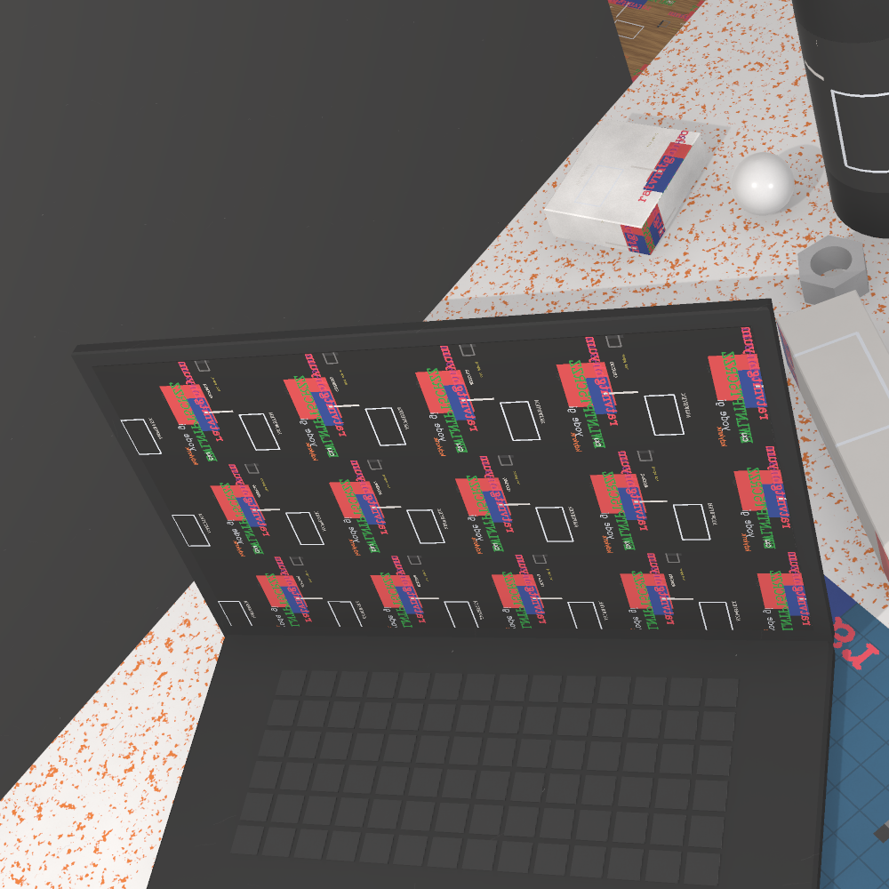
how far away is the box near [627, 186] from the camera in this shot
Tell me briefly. That's 1.06 m.
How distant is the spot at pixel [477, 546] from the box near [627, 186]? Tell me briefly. Estimated: 0.32 m.
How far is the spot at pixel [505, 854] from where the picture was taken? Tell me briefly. 0.82 m, roughly.
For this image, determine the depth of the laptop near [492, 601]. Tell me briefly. 0.88 m or so.
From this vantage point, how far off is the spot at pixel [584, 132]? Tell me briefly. The spot at pixel [584, 132] sits about 1.41 m away.
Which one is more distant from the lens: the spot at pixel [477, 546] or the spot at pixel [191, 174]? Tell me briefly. My answer is the spot at pixel [191, 174].
